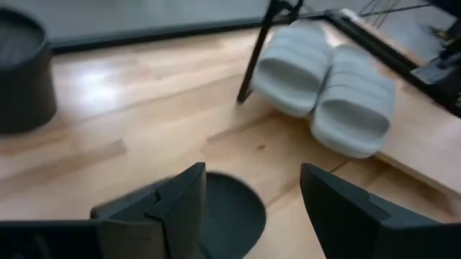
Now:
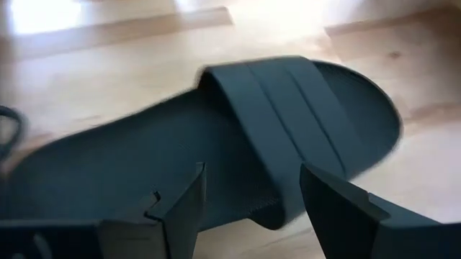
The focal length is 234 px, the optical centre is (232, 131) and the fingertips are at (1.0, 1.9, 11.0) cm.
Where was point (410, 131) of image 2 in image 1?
[276, 209]
